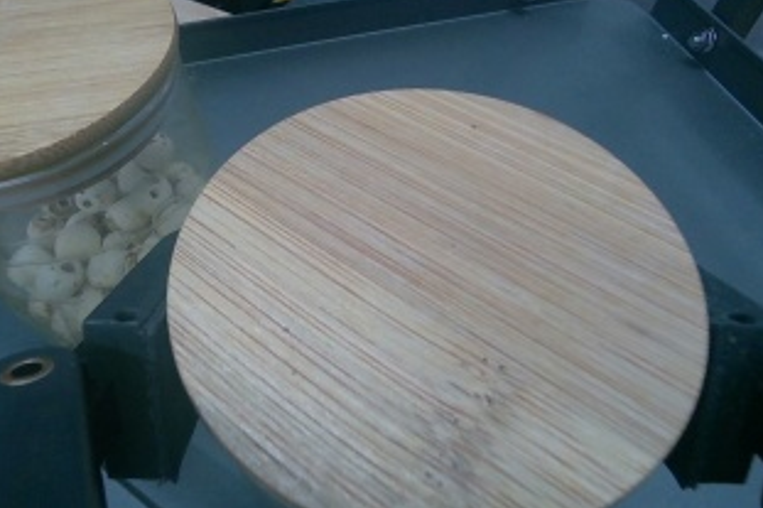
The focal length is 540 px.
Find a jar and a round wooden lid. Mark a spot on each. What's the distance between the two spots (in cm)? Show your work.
Jar: pixel (18, 131), depth ≈ 8.9 cm
Round wooden lid: pixel (437, 305), depth ≈ 6.7 cm
Difference in the image plane ≈ 7.2 cm
Depth difference = 8.9 - 6.7 = 2.2 cm
Total distance = √(difference in the image plane² + depth difference²) = √(7.2² + 2.2²) = 7.5 cm
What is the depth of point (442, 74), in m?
0.21
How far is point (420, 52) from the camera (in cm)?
22.5
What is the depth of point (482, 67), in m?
0.22
